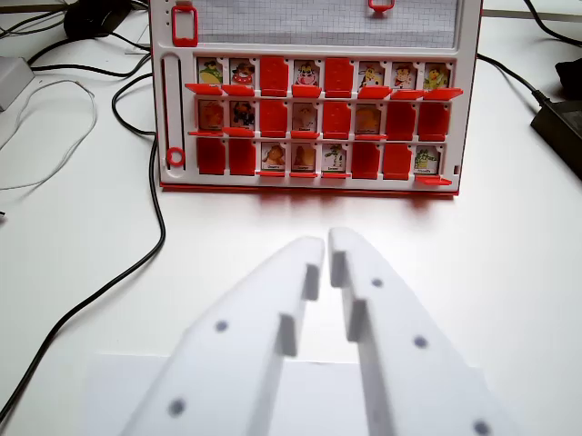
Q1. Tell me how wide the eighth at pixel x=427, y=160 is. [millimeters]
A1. 24 millimeters

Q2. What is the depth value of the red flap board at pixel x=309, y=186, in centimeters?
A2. 32.8 centimeters

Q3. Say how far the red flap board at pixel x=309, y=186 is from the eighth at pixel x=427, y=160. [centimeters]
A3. 12.4 centimeters

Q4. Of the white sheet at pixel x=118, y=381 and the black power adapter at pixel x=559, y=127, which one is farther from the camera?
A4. the black power adapter

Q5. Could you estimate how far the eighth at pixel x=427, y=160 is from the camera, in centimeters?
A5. 32.4 centimeters

